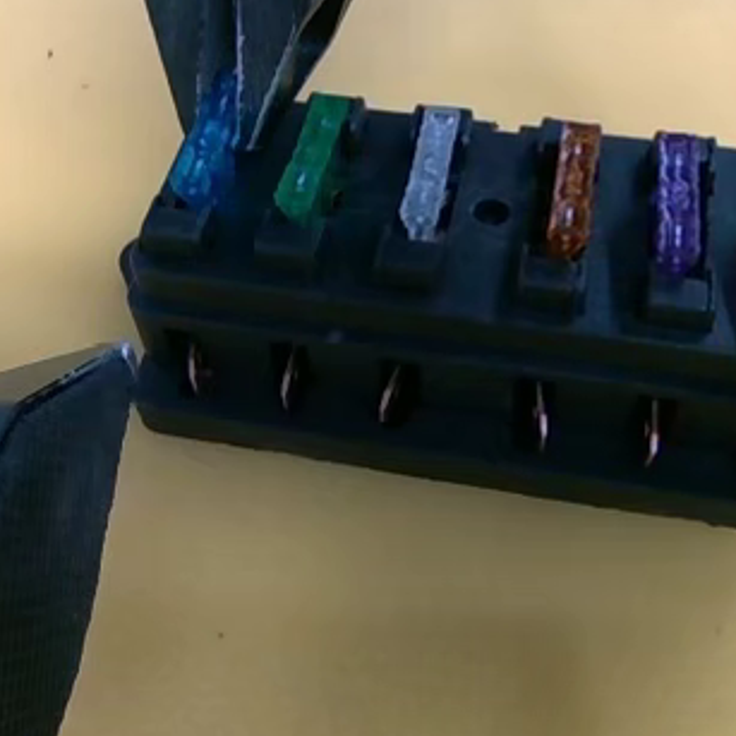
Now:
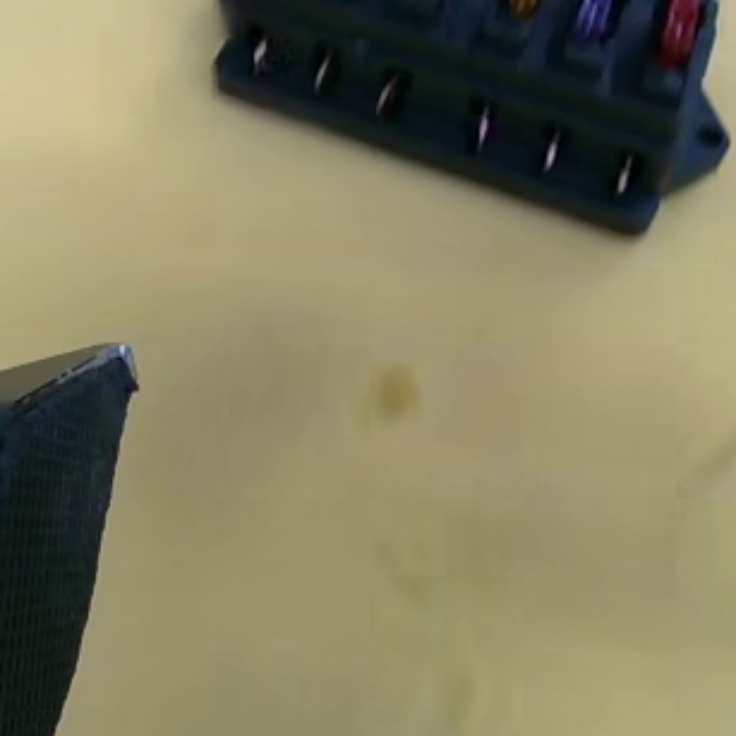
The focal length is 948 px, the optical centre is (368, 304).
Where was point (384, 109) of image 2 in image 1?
[389, 415]
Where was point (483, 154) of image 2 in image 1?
[549, 456]
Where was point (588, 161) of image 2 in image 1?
[712, 442]
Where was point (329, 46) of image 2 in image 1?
[291, 347]
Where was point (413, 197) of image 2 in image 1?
[455, 530]
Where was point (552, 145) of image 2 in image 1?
[652, 430]
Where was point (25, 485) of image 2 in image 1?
on the gripper
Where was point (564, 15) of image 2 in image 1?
[632, 242]
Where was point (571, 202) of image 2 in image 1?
[696, 506]
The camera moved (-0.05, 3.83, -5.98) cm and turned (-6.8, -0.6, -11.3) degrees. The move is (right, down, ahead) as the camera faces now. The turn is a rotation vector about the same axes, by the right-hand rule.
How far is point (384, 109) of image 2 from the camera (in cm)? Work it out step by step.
In image 1: (389, 415)
Lens distortion: small
With the camera's turn undone = (389, 415) rotated by (6.8, 0.6, 11.3) degrees = (388, 306)
Parallax in y = 306 - 109 = 197 px
Pixels from centre = 306 - 304 = 2 px
Depth = (focal length * move down - pixels from centre * move ahead) / parallax = (948 * 3.83 - 2 * (-5.98)) / 197 = (3630.84 - (-11.96)) / 197 = 3642.8 / 197 = 18.5 cm
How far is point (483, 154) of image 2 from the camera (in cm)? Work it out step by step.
In image 1: (549, 456)
Lens distortion: small
With the camera's turn undone = (549, 456) rotated by (6.8, 0.6, 11.3) degrees = (535, 376)
Parallax in y = 376 - 154 = 222 px
Pixels from centre = 376 - 304 = 72 px
Depth = (focal length * move down - pixels from centre * move ahead) / parallax = (948 * 3.83 - 72 * (-5.98)) / 222 = (3630.84 - (-430.56)) / 222 = 4061.4 / 222 = 18.3 cm
